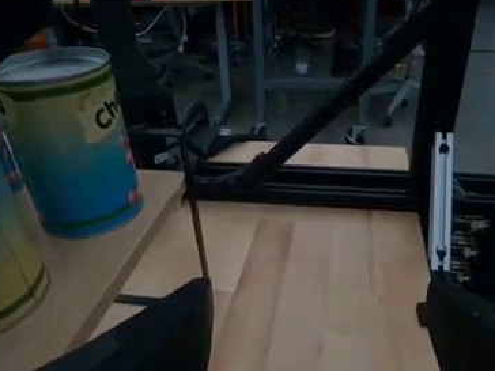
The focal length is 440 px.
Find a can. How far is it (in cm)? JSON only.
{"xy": [50, 89], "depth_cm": 22.7}
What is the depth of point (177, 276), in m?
0.46
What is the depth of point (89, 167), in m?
0.25
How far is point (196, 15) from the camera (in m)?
3.16
